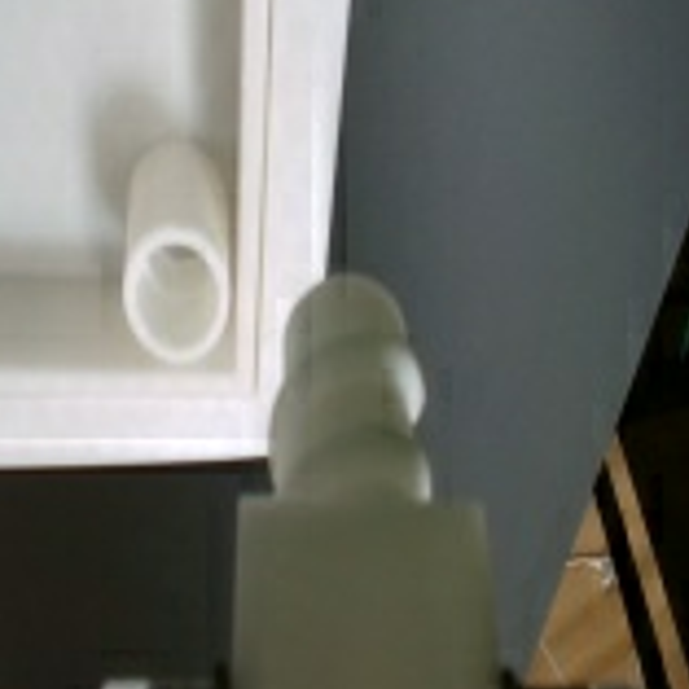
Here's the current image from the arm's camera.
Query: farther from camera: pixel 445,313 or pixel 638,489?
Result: pixel 638,489
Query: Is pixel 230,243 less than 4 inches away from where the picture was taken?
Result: Nope
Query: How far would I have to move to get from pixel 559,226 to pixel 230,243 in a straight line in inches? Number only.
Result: 5.0
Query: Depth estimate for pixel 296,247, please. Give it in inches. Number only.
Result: 8.4
